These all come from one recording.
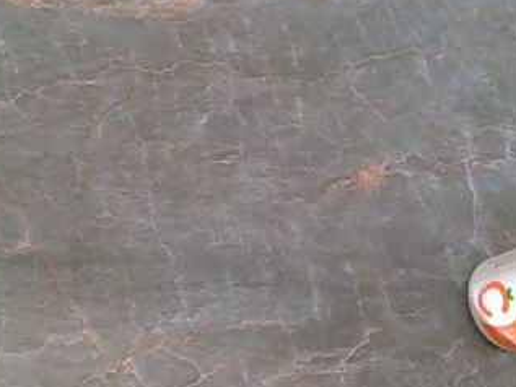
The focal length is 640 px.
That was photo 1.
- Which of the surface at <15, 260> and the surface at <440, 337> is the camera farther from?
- the surface at <440, 337>
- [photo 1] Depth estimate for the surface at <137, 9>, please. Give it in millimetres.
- about 272 millimetres
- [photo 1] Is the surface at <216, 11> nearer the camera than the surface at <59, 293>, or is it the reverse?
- the surface at <59, 293>
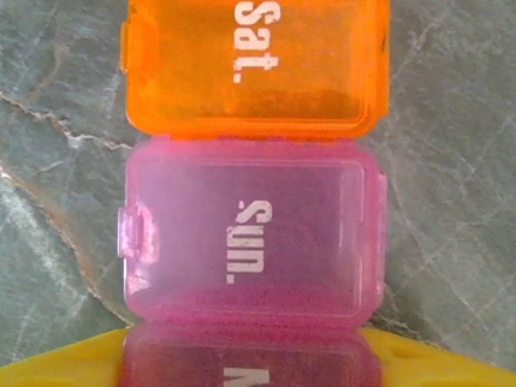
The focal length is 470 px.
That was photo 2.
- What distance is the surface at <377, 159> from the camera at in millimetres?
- about 95 millimetres
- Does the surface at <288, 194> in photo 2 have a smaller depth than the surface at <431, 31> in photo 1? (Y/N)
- Y
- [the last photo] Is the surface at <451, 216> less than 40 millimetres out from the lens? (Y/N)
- N
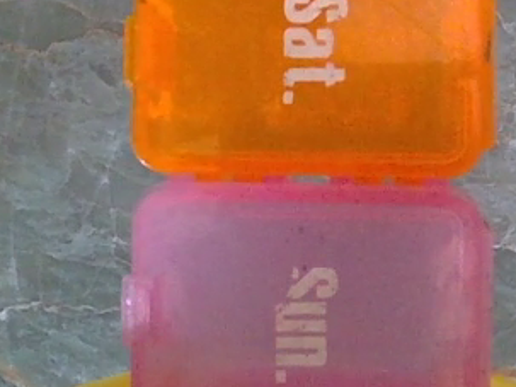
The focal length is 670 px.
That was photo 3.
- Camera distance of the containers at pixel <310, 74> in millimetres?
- about 71 millimetres
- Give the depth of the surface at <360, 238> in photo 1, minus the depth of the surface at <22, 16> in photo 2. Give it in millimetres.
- 187 millimetres
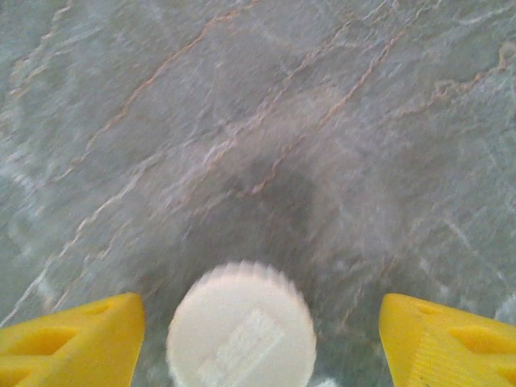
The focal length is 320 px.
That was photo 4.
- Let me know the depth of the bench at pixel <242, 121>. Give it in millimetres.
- about 99 millimetres
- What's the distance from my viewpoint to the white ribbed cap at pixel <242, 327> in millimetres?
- about 87 millimetres
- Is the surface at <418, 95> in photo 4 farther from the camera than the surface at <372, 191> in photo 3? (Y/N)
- Y
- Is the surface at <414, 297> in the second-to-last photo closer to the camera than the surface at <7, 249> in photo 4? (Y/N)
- Y
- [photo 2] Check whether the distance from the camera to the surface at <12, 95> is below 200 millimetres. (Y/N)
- Y
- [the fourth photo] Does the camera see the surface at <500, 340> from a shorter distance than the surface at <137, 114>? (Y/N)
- Y
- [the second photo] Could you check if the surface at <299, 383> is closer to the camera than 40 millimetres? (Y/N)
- N
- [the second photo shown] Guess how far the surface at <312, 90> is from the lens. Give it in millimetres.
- about 74 millimetres
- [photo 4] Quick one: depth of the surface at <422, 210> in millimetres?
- about 99 millimetres
